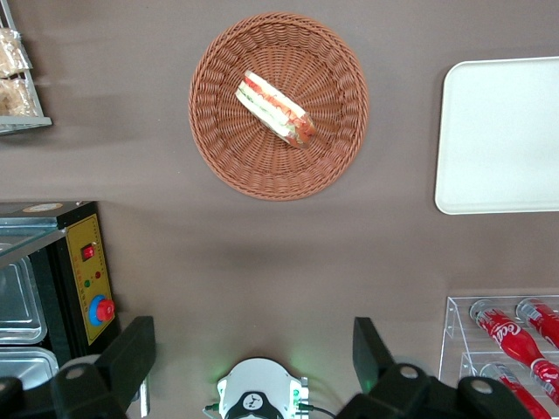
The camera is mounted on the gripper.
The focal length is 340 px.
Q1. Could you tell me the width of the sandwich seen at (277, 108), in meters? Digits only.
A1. 0.051

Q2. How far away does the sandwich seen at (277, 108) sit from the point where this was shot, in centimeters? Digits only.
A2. 50.1

